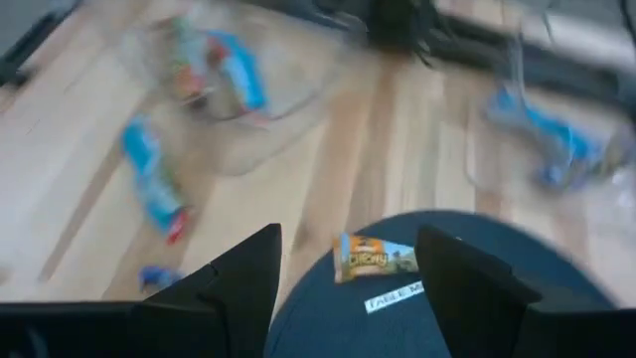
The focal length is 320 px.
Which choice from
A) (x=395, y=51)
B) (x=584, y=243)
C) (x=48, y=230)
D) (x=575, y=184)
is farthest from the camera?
(x=395, y=51)

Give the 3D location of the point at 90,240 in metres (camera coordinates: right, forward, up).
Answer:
(-0.193, 0.271, -0.050)

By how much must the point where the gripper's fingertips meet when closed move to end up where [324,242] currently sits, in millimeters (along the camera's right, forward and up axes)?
(-6, 193, -38)

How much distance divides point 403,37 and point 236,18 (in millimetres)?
218

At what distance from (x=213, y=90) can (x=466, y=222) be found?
1.003ft

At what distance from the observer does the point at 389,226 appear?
31.9 centimetres

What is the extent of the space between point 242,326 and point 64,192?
30.2 cm

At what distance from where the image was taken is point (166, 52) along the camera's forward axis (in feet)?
1.218

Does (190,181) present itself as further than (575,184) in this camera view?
No

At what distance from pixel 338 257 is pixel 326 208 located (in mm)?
49

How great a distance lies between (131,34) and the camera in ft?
1.233

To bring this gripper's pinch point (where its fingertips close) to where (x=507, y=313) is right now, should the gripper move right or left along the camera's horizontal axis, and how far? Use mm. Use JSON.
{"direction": "right", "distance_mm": 26}

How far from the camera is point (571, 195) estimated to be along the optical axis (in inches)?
14.54

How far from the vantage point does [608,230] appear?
0.356m

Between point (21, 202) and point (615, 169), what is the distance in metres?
0.609

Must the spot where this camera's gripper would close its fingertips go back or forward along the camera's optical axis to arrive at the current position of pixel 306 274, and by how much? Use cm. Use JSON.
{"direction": "forward", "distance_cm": 17.6}

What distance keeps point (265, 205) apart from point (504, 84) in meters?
0.364

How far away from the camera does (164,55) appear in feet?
1.212

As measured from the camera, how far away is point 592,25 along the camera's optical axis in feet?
1.828

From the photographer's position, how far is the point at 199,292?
0.201 feet

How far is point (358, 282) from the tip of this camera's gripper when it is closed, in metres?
0.195

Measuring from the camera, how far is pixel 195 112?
1.118 feet

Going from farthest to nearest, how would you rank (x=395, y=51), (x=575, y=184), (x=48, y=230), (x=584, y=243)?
(x=395, y=51) → (x=575, y=184) → (x=584, y=243) → (x=48, y=230)

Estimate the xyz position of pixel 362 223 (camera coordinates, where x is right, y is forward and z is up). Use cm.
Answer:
(4.2, 31.6, -4.1)

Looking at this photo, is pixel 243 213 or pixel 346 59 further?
pixel 346 59

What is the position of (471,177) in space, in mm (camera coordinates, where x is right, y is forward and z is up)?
(169, 360, 4)
